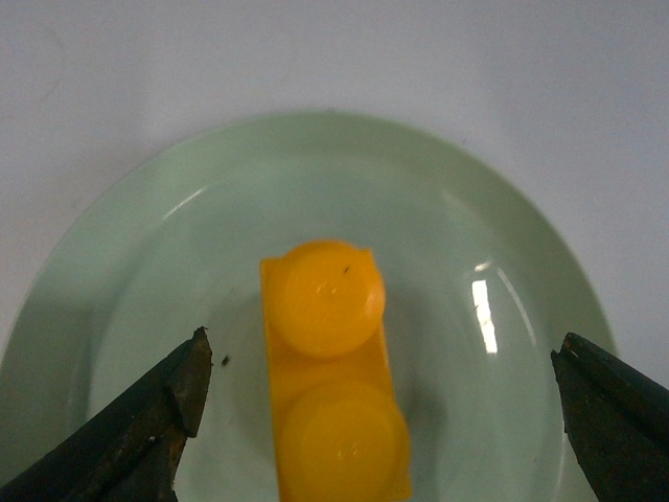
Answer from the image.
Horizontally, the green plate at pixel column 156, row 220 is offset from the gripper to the left.
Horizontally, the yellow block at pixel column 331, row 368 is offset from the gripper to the left.
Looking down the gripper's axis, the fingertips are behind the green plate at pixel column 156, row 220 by 54 mm.
